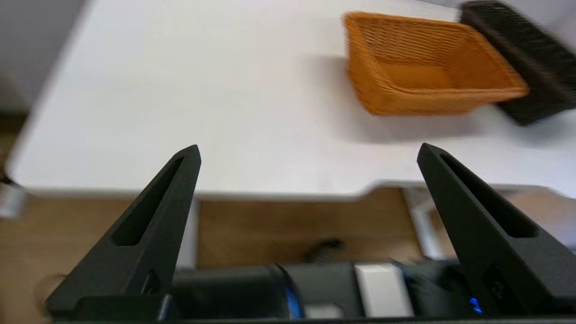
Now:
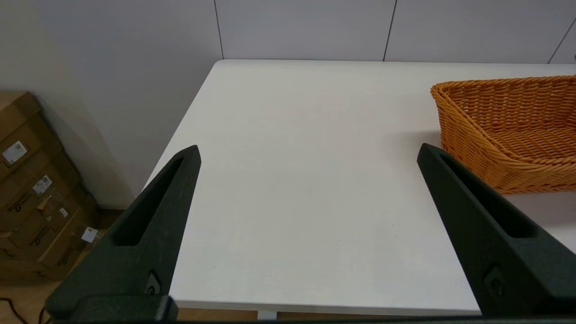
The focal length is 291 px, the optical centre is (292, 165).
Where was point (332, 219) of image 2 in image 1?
[245, 129]
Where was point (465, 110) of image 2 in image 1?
[367, 40]
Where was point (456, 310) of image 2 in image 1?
[333, 197]
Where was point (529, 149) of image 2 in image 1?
[409, 81]
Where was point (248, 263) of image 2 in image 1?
hidden
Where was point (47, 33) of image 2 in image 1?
out of view
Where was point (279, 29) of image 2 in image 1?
out of view
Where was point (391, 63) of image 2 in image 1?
out of view
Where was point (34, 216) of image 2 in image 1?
out of view
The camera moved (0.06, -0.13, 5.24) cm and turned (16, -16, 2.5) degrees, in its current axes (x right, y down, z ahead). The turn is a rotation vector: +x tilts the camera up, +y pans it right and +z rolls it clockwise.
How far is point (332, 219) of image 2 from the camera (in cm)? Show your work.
Match in image 1: (245, 129)
Lens distortion: small
With the camera's turn undone = (245, 129) rotated by (-16, 16, -2.5) degrees = (328, 212)
Parallax in y = 212 - 219 = -7 px, too small to triangulate
Depth by eye ≈ 35.5 cm
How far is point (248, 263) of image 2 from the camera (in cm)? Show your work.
Match in image 1: hidden, so can't triangulate
Depth by eye ≈ 30.9 cm
